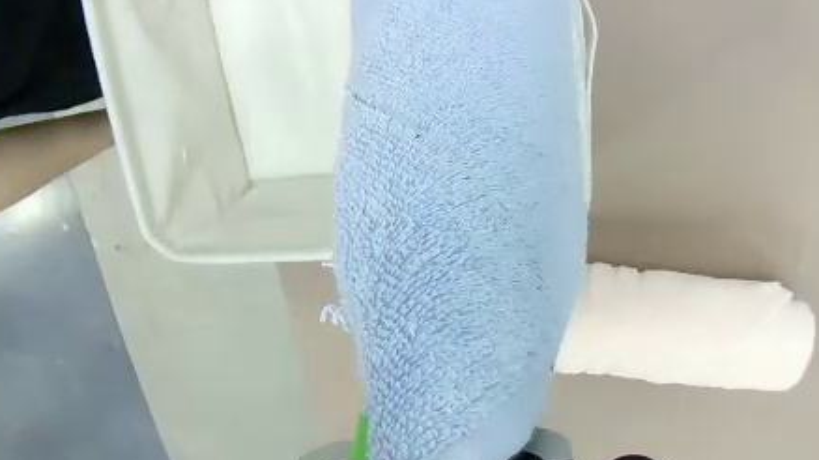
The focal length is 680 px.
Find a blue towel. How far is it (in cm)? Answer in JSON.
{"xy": [460, 202], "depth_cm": 11.7}
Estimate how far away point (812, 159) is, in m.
0.415
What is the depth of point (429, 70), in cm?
12.6
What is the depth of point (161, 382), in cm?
192.1
